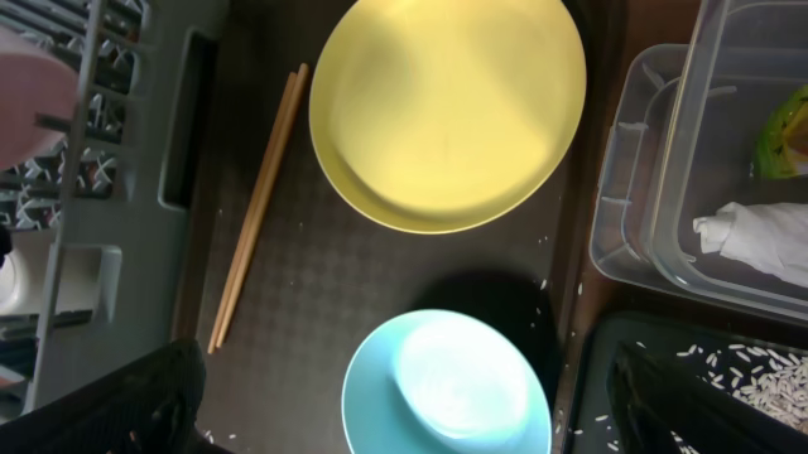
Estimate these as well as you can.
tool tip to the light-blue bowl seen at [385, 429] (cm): 19
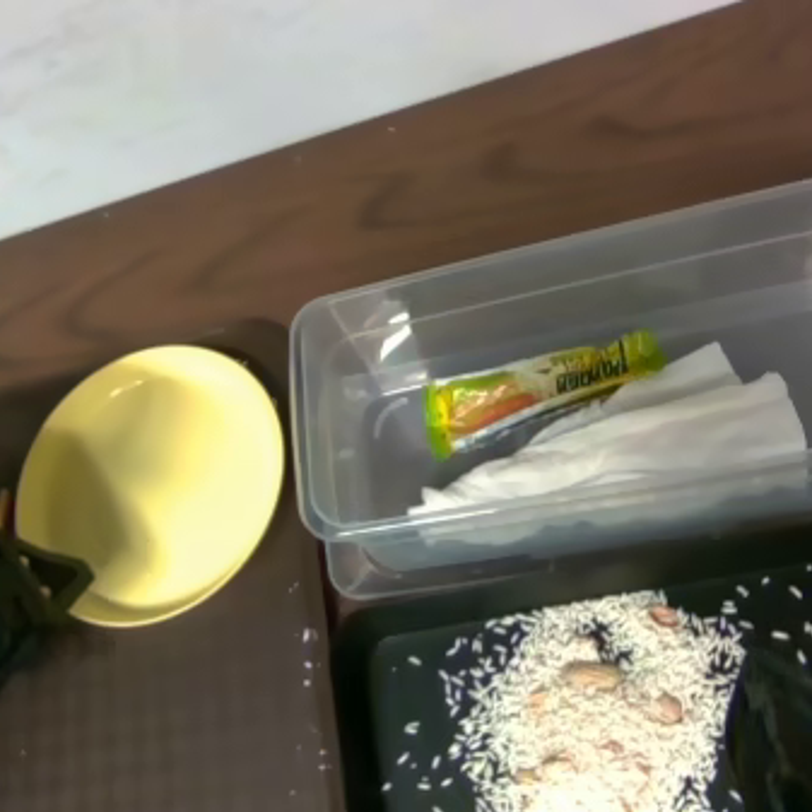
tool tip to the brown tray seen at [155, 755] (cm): 38
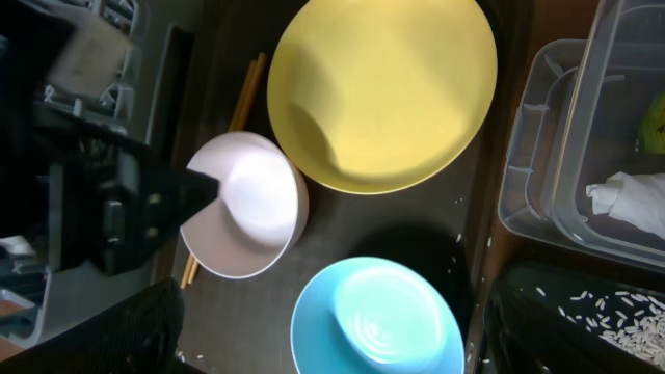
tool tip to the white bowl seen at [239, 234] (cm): 24
